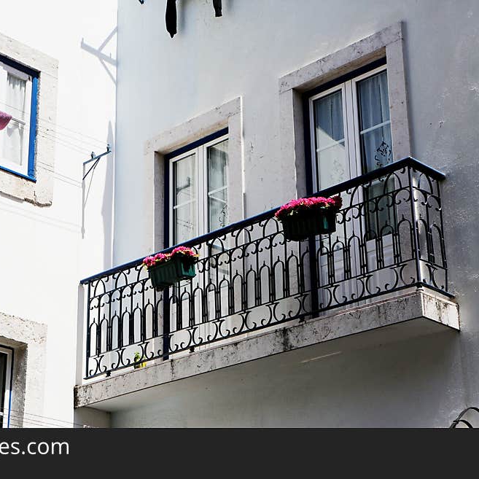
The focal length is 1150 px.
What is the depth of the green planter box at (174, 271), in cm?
922.7
